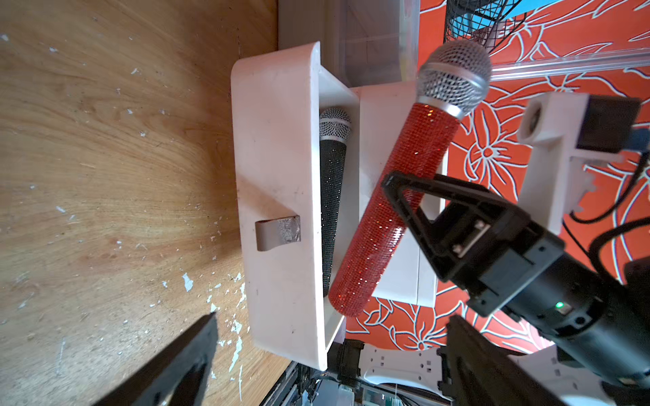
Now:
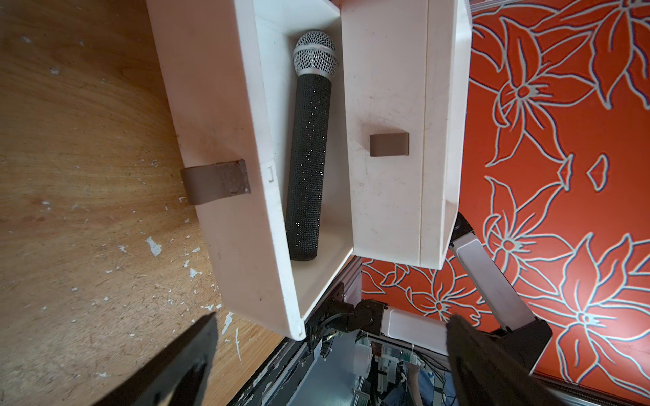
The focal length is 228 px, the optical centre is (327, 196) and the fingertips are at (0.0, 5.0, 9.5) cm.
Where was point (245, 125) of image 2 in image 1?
[305, 190]
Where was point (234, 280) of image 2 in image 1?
[269, 315]
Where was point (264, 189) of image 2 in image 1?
[314, 239]
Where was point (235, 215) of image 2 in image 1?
[283, 258]
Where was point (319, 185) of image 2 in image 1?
[333, 230]
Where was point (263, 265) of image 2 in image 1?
[302, 301]
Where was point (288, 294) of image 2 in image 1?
[320, 327]
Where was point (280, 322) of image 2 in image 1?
[309, 353]
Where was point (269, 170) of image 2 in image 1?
[317, 224]
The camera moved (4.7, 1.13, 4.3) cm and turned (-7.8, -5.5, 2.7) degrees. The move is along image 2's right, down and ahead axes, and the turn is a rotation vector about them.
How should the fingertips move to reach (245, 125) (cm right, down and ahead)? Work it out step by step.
Match in image 1: (305, 190)
Lens distortion: small
With the camera's turn undone = (305, 190) rotated by (7.8, 5.5, -2.7) degrees = (326, 159)
Disparity in x = 326 - 245 = 81 px
Pixels from centre = 326 - 327 = -1 px
Depth = (focal length * move right - pixels from centre * move ahead) / disparity = (228 * 4.7 - (-1) * 4.3) / 81 = (1071.6 - (-4.3)) / 81 = 1075.9 / 81 = 13.3 cm
Right of the camera ≈ -4.8 cm
Down from the camera ≈ -3.9 cm
Offset = (right, down, depth) - fingertips = (-4.8, -3.9, 13.3) - (0.0, 5.0, 9.5) = (-4.8, -8.9, 3.8) cm
Between the fingers? no
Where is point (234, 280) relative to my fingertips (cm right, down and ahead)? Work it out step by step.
Match in image 1: (269, 315)
Lens distortion: small
With the camera's turn undone = (269, 315) rotated by (7.8, 5.5, -2.7) degrees = (299, 278)
Disparity in x = 299 - 234 = 65 px
Pixels from centre = 299 - 327 = -28 px
Depth = (focal length * move right - pixels from centre * move ahead) / disparity = (228 * 4.7 - (-28) * 4.3) / 65 = (1071.6 - (-120.4)) / 65 = 1192 / 65 = 18.3 cm
Right of the camera ≈ -7.5 cm
Down from the camera ≈ 6.3 cm
Offset = (right, down, depth) - fingertips = (-7.5, 6.3, 18.3) - (0.0, 5.0, 9.5) = (-7.5, 1.3, 8.8) cm
Between the fingers? no
